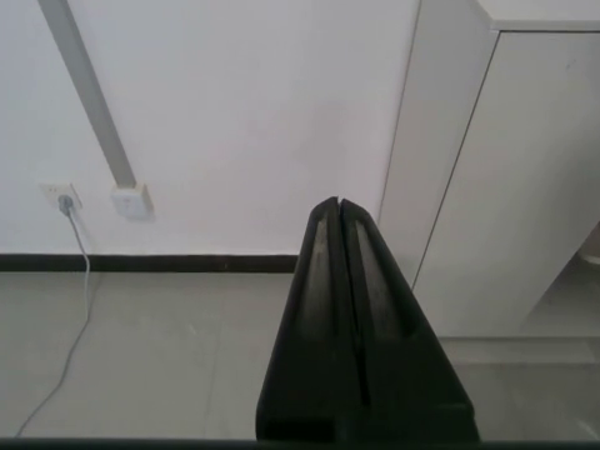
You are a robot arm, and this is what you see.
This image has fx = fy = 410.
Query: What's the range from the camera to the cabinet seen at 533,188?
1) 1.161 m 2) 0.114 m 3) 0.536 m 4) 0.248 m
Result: 3
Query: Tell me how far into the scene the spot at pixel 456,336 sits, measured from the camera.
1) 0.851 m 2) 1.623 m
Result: 1
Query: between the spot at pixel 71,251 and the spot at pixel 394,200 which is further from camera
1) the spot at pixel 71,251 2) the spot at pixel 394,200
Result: 1
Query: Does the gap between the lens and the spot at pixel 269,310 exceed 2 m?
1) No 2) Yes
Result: 1
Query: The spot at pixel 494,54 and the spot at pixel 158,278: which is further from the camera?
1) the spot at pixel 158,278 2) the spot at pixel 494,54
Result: 1
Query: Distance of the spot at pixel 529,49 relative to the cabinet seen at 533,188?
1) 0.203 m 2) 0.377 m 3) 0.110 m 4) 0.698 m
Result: 1
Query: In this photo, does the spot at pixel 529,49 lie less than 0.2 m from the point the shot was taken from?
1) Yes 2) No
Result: 2
